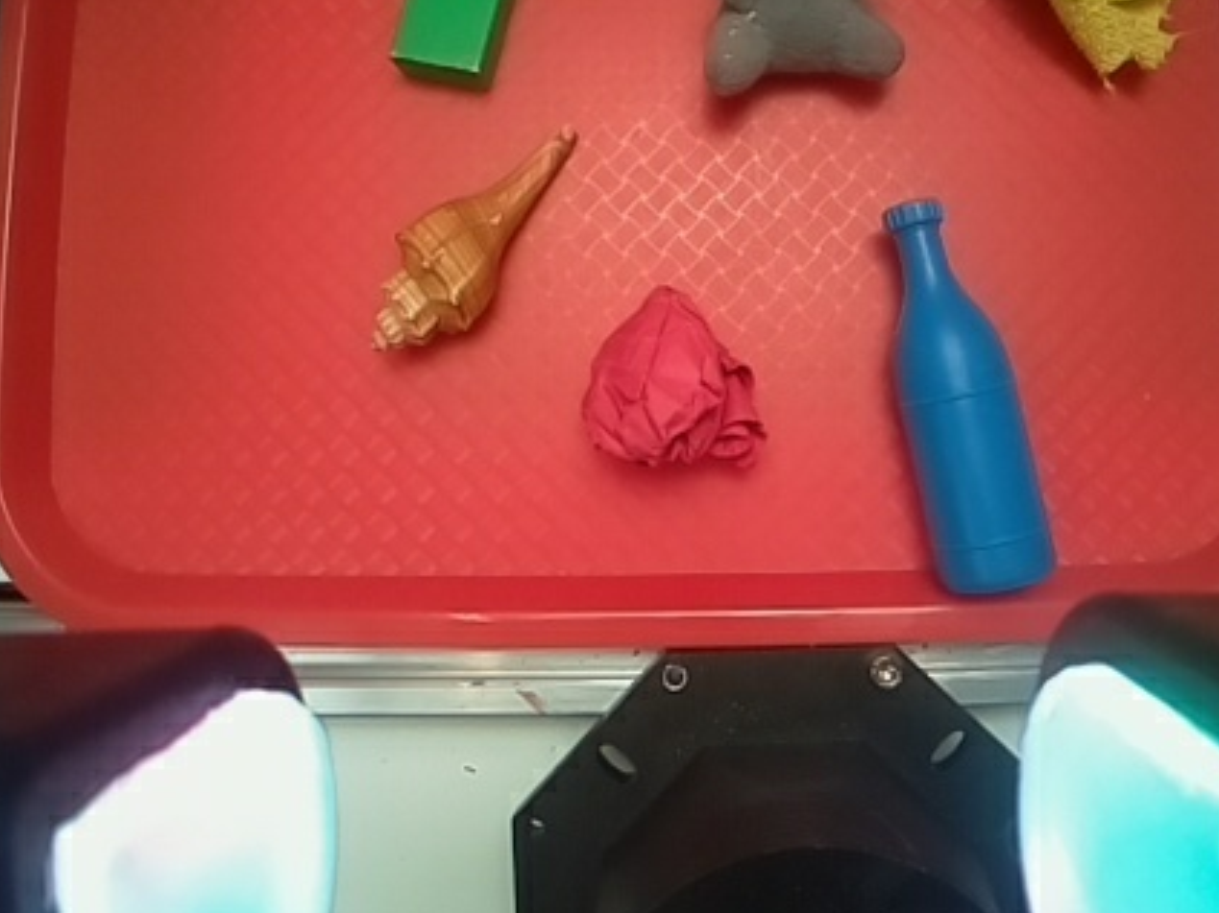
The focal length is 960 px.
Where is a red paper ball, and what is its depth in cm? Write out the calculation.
Pixel: (675, 381)
Edge pixels: (674, 289), (674, 468)
Span in pixels = 468 − 289 = 179 px
Real span ≈ 5.3 cm
Distance = focal length × real span / span in pixels = 960 × 5.3 / 179 = 28.4 cm
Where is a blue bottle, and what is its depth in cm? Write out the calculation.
Pixel: (963, 410)
Edge pixels: (914, 204), (1003, 591)
Span in pixels = √((1003 − 914)² + (591 − 204)²) = 397 px
Real span ≈ 11.3 cm
Distance = focal length × real span / span in pixels = 960 × 11.3 / 397 = 27.3 cm
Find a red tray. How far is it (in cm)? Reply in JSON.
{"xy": [638, 577], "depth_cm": 29.1}
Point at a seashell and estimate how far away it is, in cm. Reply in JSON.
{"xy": [468, 246], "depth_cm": 28.7}
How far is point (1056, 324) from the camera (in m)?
0.291
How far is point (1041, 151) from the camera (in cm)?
29.6
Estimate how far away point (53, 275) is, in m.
0.311
